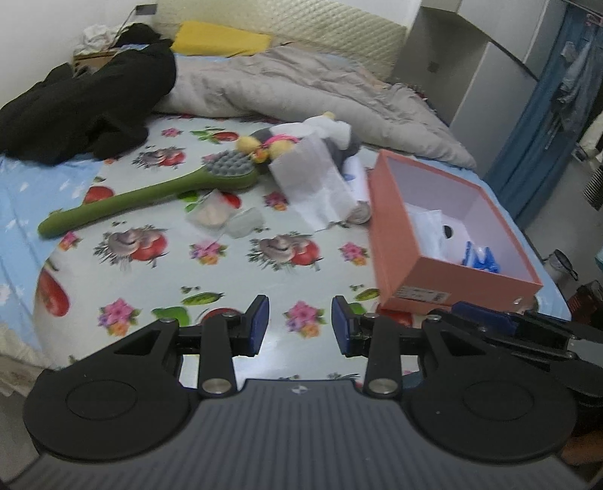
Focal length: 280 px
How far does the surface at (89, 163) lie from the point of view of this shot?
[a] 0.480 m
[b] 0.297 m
a
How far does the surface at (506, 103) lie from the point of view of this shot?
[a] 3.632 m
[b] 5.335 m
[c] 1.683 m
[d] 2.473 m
c
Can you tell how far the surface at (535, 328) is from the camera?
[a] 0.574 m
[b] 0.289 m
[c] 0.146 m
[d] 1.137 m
c
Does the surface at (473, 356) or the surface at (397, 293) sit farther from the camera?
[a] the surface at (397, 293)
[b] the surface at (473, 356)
a
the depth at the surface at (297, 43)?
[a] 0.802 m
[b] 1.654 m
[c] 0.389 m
b
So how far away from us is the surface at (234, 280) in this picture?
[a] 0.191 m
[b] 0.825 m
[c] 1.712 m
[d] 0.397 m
d
